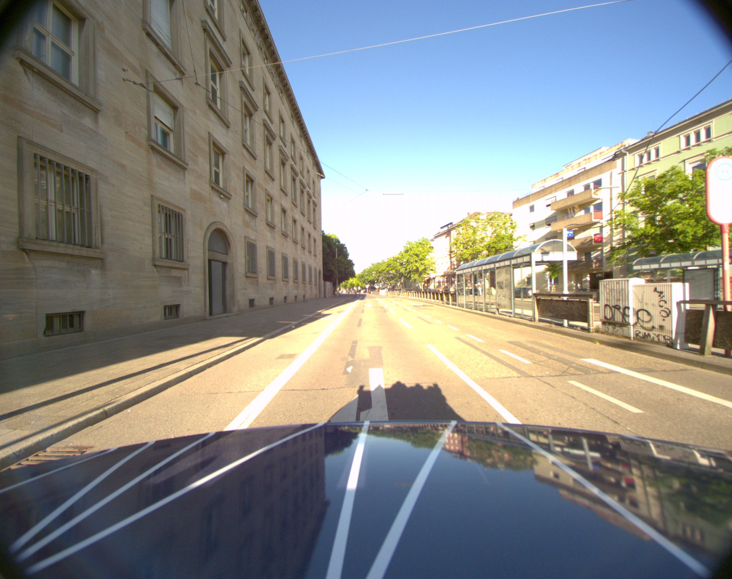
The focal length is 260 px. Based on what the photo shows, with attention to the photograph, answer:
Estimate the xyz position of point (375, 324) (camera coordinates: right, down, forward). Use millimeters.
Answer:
(383, 1499, 12129)

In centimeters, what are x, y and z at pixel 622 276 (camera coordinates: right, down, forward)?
(2817, -171, 2835)

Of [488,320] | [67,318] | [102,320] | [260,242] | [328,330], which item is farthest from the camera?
[260,242]

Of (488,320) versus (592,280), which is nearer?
(488,320)

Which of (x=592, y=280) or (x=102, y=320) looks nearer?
(x=102, y=320)

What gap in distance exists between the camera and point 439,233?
66722 mm

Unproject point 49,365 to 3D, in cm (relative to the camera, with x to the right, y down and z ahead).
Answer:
(-670, 154, 541)

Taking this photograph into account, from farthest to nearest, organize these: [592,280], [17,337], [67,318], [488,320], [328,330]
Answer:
[592,280]
[488,320]
[328,330]
[67,318]
[17,337]

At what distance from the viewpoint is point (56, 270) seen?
242 inches

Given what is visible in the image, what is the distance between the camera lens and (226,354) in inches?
260

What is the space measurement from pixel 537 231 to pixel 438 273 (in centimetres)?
3100

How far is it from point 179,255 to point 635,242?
3405 centimetres

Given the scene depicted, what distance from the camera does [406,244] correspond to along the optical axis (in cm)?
6762

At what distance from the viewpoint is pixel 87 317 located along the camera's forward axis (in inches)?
267

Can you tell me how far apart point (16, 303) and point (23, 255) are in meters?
1.04

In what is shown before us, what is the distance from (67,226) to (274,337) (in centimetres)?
596

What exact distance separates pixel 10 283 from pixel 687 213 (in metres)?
34.5

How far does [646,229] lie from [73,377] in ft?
107

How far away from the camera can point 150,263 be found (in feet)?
28.8

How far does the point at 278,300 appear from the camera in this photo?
20931mm

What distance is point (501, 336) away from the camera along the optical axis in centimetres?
824

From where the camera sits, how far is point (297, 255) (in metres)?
26.8

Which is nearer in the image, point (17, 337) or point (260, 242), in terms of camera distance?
point (17, 337)
